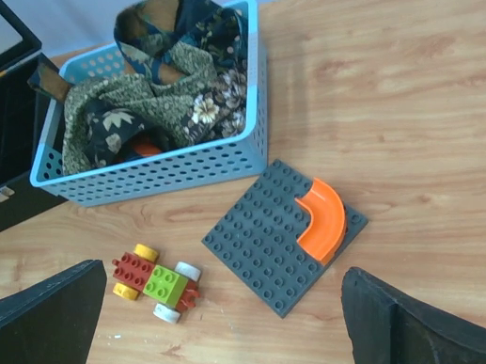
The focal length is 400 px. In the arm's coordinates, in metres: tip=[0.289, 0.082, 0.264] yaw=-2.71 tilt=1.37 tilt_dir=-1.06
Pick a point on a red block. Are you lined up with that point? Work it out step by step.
Red block: at (133, 268)
Where the gripper would land if lowered vertically: (335, 362)
Error right in the picture ~ -0.206 m
Error up in the picture ~ 0.106 m
Picture right, in the arm's axes = (cos(yaw), sin(yaw)) = (cos(-2.71), sin(-2.71)) = (-0.908, -0.418)
Picture up, in the arm's axes = (-sin(yaw), cos(yaw)) = (0.418, -0.908)
Move = error right * picture right + error up * picture up = -0.206 * (-0.908, -0.418) + 0.106 * (0.418, -0.908) = (0.231, -0.010) m
Target = tip + move = (0.289, 0.082) + (0.231, -0.010) = (0.520, 0.072) m
Distance to move = sqrt(0.231**2 + (-0.010)**2) = 0.231 m
Lined up (within 0.02 m)? 0.231 >= 0.02, so no
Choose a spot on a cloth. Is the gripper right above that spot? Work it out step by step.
Cloth: at (172, 105)
Where the gripper would land if lowered vertically: (335, 362)
Error right in the picture ~ -0.132 m
Error up in the picture ~ 0.262 m
Picture right, in the arm's axes = (cos(yaw), sin(yaw)) = (cos(-2.71), sin(-2.71)) = (-0.908, -0.418)
Picture up, in the arm's axes = (-sin(yaw), cos(yaw)) = (0.418, -0.908)
Move = error right * picture right + error up * picture up = -0.132 * (-0.908, -0.418) + 0.262 * (0.418, -0.908) = (0.229, -0.183) m
Target = tip + move = (0.289, 0.082) + (0.229, -0.183) = (0.518, -0.101) m
Distance to move = sqrt(0.229**2 + (-0.183)**2) = 0.293 m
Lined up (within 0.02 m)? 0.293 >= 0.02, so no
